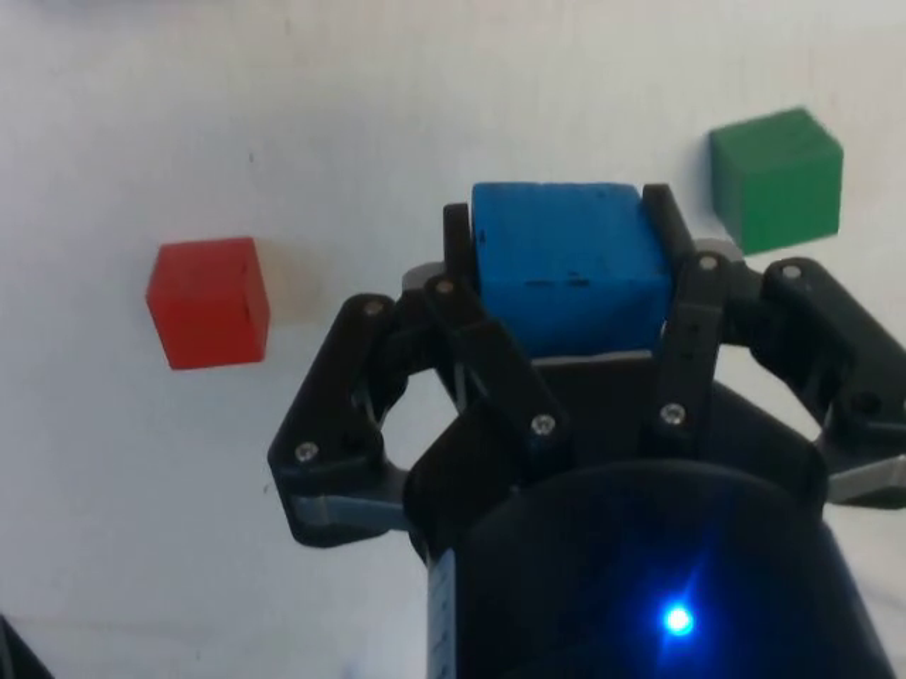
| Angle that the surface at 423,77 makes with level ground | 0 deg |
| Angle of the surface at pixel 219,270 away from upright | 3 deg |
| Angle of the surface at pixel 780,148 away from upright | 6 deg |
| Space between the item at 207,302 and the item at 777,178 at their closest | 24.5 cm |
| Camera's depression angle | 52 deg |
